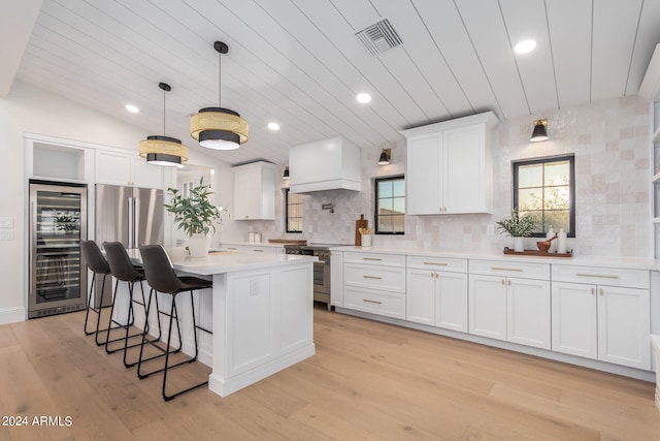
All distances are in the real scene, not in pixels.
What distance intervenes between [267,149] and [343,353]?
3586 millimetres

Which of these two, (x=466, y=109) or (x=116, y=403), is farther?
(x=466, y=109)

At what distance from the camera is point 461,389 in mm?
2301

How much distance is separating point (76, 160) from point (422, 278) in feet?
16.9

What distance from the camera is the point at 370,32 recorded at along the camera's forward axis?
2.46 m

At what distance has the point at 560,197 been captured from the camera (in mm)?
3305

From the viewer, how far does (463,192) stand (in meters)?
3.52

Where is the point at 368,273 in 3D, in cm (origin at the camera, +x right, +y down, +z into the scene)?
(48, 65, 397)

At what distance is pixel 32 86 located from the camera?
13.4 ft

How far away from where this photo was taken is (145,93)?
13.0 ft

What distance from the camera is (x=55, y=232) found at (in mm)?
4238

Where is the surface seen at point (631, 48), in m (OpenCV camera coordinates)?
(2.20, -1.26, 2.34)

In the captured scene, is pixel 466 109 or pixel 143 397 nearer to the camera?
pixel 143 397

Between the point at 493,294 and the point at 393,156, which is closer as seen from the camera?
the point at 493,294

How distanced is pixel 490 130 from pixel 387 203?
5.30ft

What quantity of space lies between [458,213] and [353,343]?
1.81m

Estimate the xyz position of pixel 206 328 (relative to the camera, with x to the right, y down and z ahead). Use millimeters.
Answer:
(-1014, 891, 2643)

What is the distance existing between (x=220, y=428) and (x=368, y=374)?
3.79 ft

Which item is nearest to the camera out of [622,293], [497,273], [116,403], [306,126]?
[116,403]

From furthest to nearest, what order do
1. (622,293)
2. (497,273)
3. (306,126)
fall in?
(306,126) > (497,273) > (622,293)

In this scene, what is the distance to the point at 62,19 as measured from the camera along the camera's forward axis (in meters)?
2.84

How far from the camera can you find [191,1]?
2.39 meters

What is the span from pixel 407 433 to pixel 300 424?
2.02 ft
